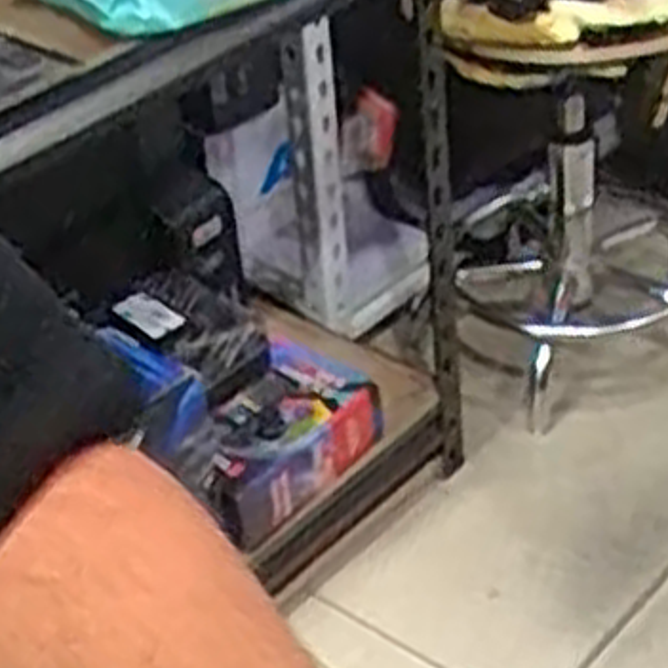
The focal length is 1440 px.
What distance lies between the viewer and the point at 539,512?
1.503 m

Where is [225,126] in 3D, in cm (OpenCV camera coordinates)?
(-12.0, -23.0, 160.1)

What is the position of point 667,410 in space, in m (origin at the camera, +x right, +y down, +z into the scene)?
(0.369, 0.084, 1.592)

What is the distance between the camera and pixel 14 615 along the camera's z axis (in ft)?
0.919

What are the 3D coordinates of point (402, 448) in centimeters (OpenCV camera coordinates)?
(7.5, 12.4, 156.8)

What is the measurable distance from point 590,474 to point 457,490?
143 mm

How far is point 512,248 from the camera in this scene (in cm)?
178.9

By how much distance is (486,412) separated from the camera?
63.16 inches

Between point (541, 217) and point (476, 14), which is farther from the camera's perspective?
point (541, 217)

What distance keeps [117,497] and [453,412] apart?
1.248 meters

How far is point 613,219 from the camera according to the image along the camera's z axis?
1.803 metres

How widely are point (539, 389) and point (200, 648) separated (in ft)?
4.466

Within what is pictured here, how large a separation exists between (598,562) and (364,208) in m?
0.600

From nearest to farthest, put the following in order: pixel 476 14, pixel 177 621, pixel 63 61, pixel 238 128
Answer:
1. pixel 177 621
2. pixel 63 61
3. pixel 476 14
4. pixel 238 128

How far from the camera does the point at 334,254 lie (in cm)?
159.1

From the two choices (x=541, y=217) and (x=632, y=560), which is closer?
(x=632, y=560)

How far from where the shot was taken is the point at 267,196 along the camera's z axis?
171.1 cm

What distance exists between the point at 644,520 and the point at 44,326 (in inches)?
47.67

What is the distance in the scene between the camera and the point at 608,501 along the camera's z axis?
149.3cm

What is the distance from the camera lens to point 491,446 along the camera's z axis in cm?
157.8

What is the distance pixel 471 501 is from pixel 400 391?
13.9 cm

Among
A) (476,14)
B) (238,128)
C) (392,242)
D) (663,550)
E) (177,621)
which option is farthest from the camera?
(392,242)

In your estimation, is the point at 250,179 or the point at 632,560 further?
the point at 250,179
